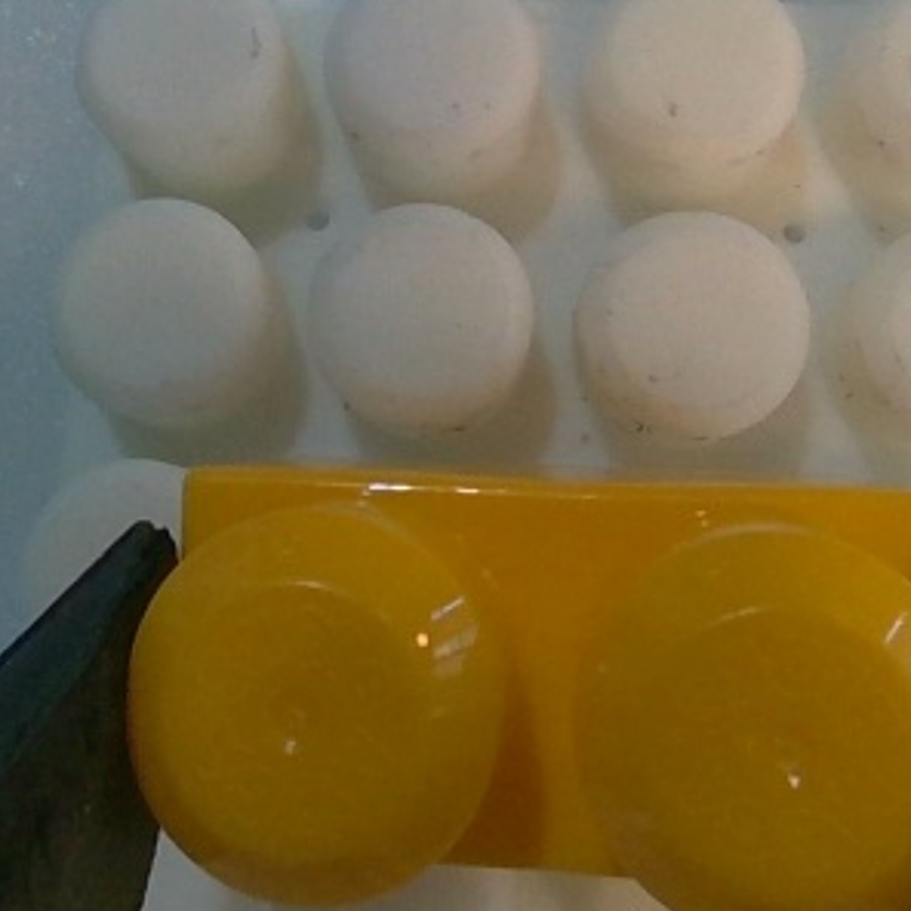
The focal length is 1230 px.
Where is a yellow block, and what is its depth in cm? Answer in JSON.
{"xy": [700, 690], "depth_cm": 7.6}
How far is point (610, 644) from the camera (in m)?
0.080
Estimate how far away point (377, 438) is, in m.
0.152
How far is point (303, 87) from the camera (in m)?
0.159
